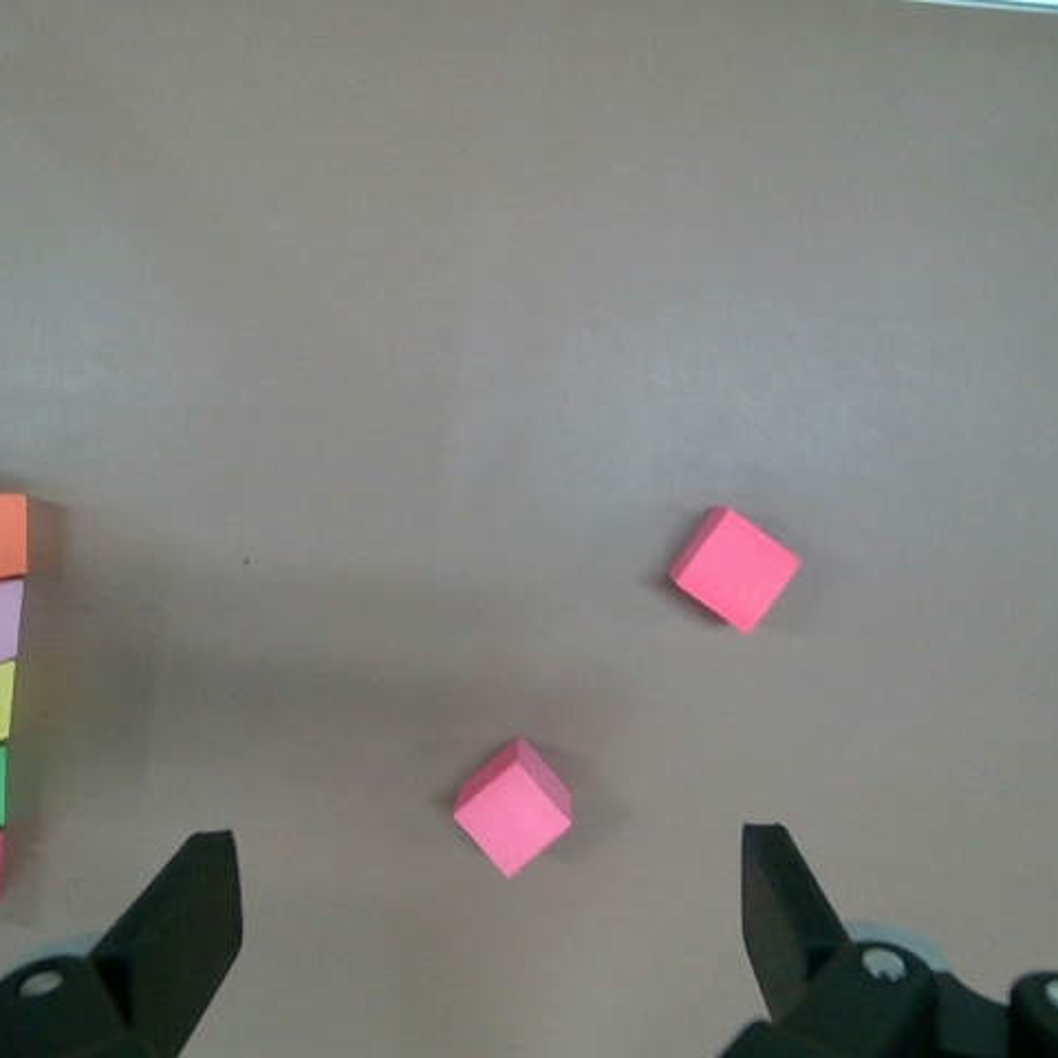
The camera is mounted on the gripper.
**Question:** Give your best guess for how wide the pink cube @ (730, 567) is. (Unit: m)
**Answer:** Approximately 0.067 m

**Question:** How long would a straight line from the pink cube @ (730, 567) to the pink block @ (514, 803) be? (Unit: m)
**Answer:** Approximately 0.217 m

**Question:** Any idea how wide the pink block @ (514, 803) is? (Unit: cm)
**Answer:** Approximately 7.4 cm

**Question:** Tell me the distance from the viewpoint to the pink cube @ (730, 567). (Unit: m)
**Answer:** Approximately 0.567 m

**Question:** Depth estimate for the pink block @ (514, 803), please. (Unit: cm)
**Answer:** Approximately 58.1 cm

